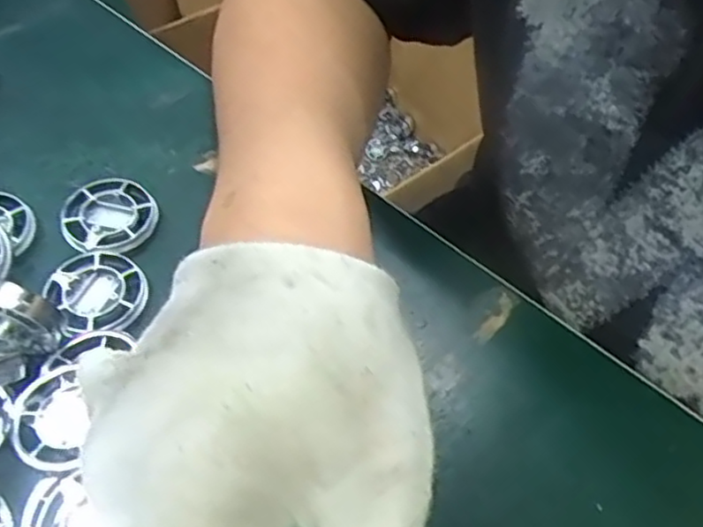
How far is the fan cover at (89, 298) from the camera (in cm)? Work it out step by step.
Edge pixels: (42, 292), (148, 292)
Physical size ≈ 4.4 cm
Size in the image = 148 − 42 = 106 px
Focal length ≈ 700 px
Distance from the camera = focal length × physical size / size in the image = 700 × 4.4 / 106 = 29.1 cm
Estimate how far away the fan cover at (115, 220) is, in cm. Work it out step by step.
Edge pixels: (59, 215), (159, 215)
Physical size ≈ 4.4 cm
Size in the image = 159 − 59 = 100 px
Distance from the camera = focal length × physical size / size in the image = 700 × 4.4 / 100 = 30.8 cm
